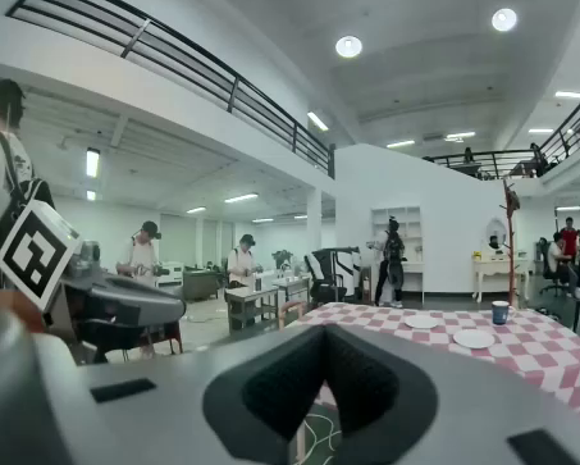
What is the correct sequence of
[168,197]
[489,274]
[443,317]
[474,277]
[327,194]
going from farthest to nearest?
[168,197] > [327,194] > [474,277] > [489,274] > [443,317]

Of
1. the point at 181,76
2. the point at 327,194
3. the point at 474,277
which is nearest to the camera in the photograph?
the point at 181,76

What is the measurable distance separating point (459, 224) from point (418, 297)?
1.72 meters

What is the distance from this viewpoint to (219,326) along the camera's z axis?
3.33 metres

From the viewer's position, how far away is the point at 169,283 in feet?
20.54

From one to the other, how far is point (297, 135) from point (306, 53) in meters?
2.61

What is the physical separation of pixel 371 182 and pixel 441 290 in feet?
9.28

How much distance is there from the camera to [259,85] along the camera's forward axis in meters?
3.16

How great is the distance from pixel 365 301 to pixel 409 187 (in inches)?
102.11

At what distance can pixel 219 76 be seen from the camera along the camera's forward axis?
92.59 inches

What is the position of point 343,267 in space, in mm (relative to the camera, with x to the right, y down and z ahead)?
(920, 605, 3227)

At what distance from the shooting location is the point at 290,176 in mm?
3443

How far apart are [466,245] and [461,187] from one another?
121.0 cm

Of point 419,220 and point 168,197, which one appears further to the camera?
point 168,197

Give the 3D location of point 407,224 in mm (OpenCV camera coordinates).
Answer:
(2404, -156, 3509)

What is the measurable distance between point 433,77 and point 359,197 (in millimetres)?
4529

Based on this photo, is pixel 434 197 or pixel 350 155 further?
pixel 350 155

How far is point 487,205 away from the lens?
2642mm

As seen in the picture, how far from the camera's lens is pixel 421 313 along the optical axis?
0.82 metres

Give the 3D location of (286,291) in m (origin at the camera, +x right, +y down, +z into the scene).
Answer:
(-0.078, 0.986, 3.197)

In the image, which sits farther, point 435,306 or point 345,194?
point 345,194

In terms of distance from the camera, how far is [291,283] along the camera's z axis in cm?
326.3

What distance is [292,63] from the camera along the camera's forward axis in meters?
3.56
